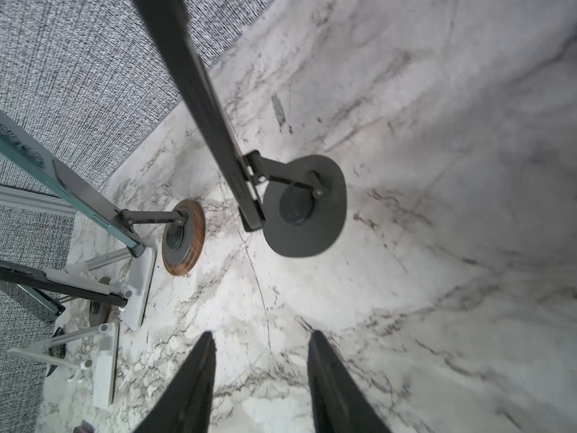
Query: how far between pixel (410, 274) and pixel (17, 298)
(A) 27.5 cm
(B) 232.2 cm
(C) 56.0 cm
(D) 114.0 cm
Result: C
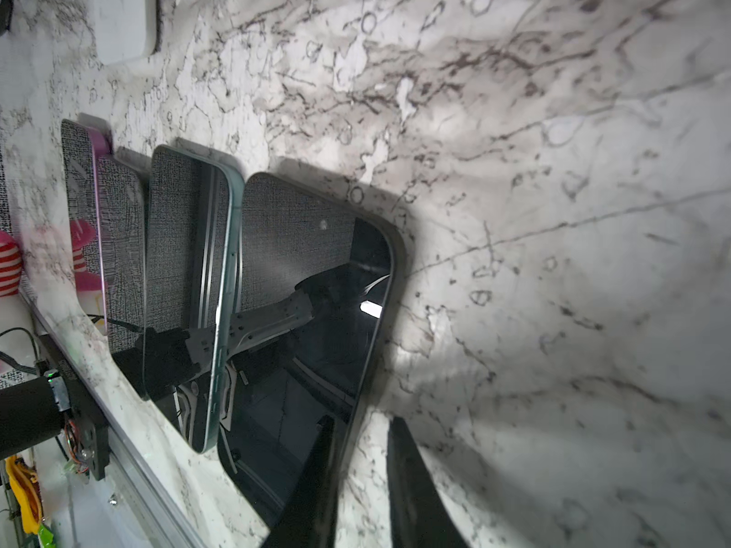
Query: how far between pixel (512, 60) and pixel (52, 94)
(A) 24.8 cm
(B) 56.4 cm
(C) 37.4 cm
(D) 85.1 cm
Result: C
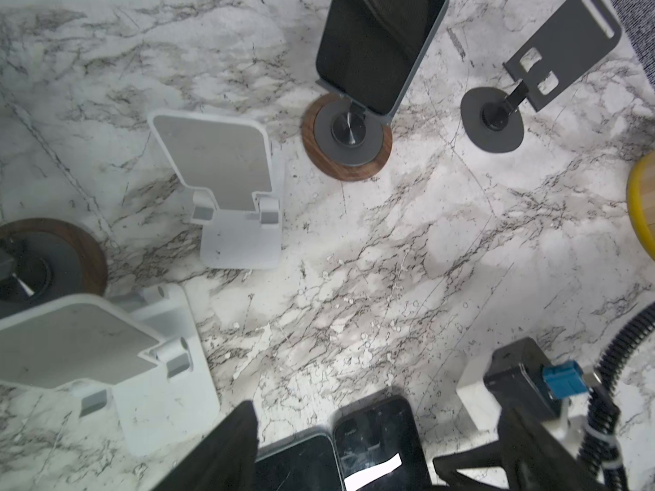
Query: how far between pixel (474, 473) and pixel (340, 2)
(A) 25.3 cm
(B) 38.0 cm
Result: B
